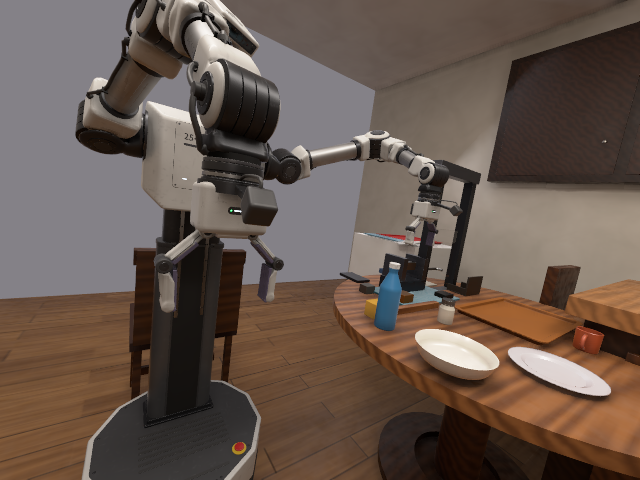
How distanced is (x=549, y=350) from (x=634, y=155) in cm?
187.1

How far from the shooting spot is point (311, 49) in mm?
3126

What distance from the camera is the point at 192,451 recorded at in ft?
3.001

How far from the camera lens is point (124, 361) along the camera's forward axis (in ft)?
5.580

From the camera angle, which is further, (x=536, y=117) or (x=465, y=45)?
(x=465, y=45)

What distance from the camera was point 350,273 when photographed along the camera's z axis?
153.8 centimetres

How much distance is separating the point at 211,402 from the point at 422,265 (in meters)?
1.129

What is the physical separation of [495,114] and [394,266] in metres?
2.631

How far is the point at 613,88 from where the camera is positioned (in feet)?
6.288

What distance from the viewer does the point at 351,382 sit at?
5.898 feet

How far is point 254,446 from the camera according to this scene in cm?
96.7

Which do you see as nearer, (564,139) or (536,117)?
(564,139)

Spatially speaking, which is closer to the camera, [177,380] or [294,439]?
[177,380]

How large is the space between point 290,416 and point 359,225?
303.1cm

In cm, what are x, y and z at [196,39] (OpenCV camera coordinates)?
(-14.6, -23.7, 32.3)

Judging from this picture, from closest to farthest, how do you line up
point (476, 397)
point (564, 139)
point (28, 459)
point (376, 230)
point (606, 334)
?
point (476, 397), point (606, 334), point (28, 459), point (564, 139), point (376, 230)

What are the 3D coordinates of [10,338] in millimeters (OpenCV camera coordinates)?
(-2009, 639, 1773)

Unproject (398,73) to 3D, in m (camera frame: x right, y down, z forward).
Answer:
(0.976, -2.070, 3.395)

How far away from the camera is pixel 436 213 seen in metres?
0.836

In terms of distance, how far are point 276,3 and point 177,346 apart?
292.0 cm

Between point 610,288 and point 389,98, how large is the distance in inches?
130.32

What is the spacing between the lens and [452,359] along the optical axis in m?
0.748

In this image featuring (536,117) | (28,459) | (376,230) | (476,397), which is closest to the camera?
(476,397)
